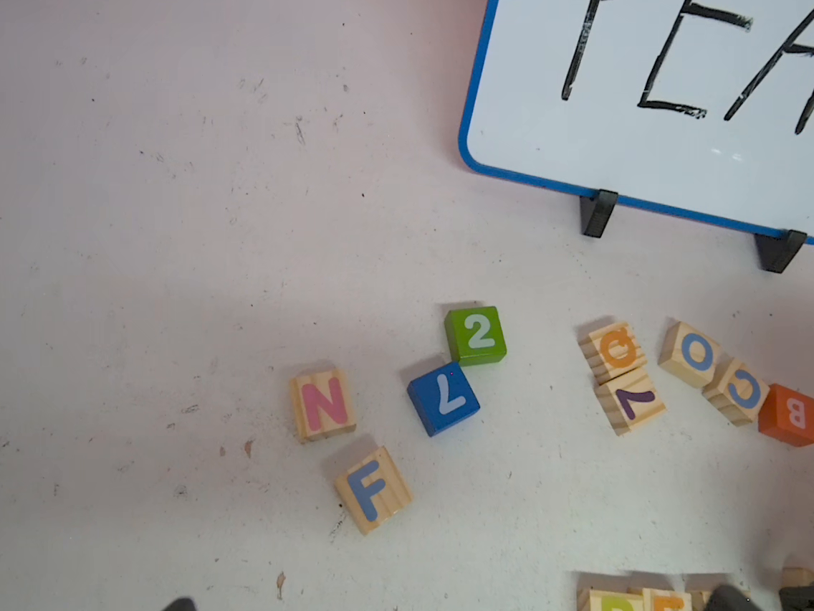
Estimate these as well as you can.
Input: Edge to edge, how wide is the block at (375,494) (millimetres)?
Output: Close to 30 mm.
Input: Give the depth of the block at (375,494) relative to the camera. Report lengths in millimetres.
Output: The camera is 235 mm from the block at (375,494).
